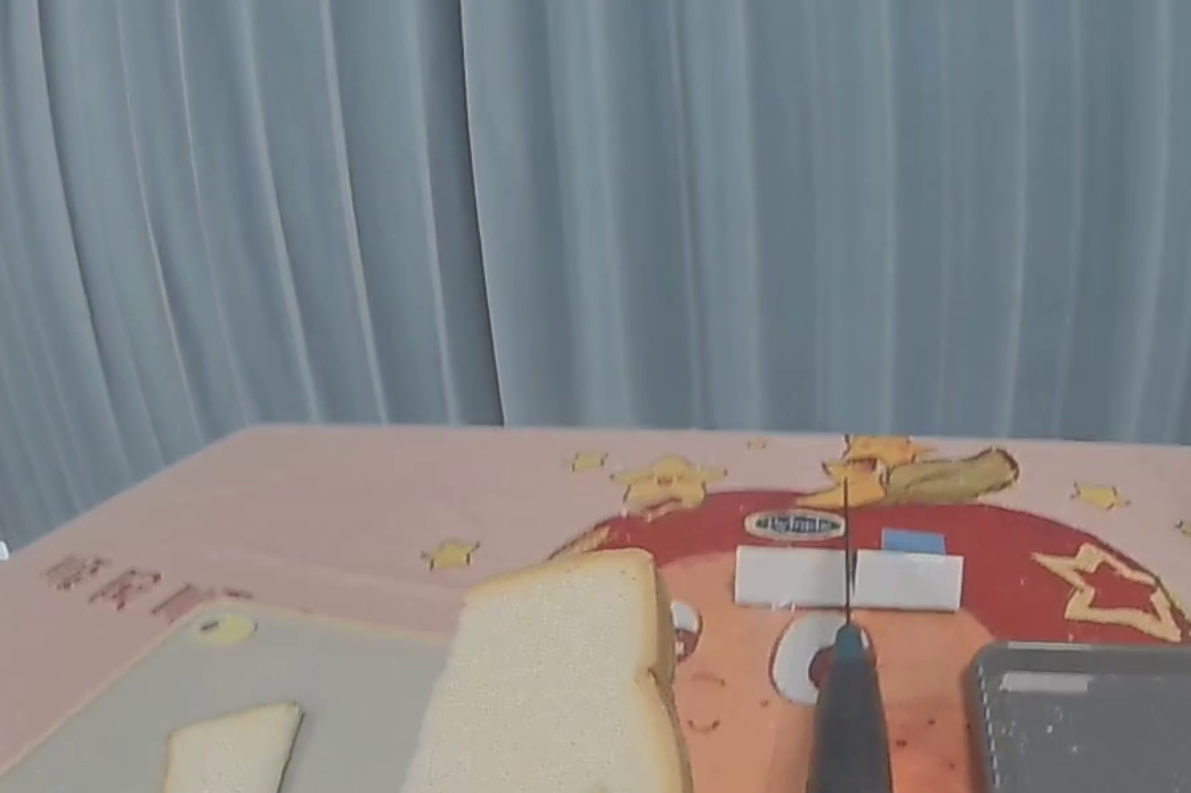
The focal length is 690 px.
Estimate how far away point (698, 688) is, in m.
0.299
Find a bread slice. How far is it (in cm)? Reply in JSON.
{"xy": [221, 765], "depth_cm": 24.4}
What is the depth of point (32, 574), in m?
0.430
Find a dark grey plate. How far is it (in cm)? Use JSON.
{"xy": [1106, 744], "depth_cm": 23.0}
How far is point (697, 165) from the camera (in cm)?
98.6
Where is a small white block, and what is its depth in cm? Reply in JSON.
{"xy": [770, 574], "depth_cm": 35.3}
